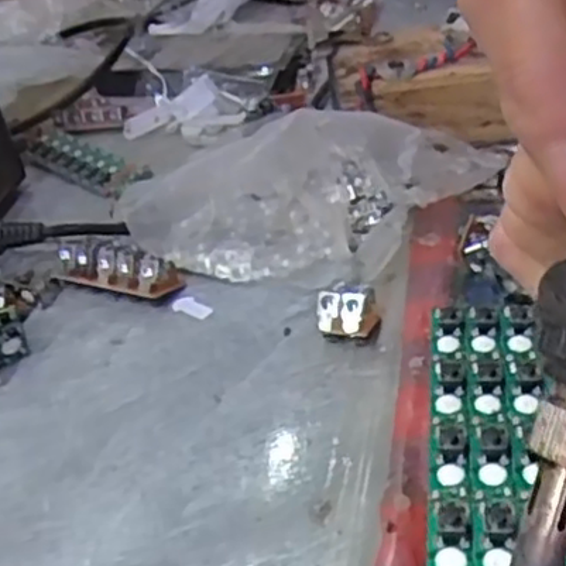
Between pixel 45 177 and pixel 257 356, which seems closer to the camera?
pixel 257 356

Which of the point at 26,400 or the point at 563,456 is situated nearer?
the point at 563,456

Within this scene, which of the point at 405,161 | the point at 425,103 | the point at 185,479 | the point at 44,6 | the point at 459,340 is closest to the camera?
the point at 459,340

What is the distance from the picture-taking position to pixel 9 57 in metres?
0.49

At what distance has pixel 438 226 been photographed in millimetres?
351

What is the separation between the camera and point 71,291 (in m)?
0.35

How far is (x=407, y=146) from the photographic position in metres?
0.34

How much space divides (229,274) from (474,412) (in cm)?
15.9

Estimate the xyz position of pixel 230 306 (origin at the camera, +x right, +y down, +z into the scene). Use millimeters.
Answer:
(-19, 8, 336)

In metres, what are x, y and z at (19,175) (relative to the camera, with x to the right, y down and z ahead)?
(-0.125, -0.053, 0.426)

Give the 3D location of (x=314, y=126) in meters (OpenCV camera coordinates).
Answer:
(0.012, -0.062, 0.333)

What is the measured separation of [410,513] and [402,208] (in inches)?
5.20

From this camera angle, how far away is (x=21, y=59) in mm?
495

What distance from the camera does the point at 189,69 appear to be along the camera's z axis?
1.662ft

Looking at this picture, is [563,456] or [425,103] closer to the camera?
[563,456]

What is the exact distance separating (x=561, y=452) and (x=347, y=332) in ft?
0.57

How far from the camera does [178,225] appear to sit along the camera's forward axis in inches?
14.65

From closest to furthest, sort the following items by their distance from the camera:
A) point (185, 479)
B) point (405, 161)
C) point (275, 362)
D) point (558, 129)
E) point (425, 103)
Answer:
point (558, 129) < point (185, 479) < point (275, 362) < point (405, 161) < point (425, 103)

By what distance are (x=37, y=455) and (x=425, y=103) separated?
0.23 metres

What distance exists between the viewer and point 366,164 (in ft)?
1.10

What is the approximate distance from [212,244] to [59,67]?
0.686 feet

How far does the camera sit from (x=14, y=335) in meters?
0.31

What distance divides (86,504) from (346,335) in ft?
0.32
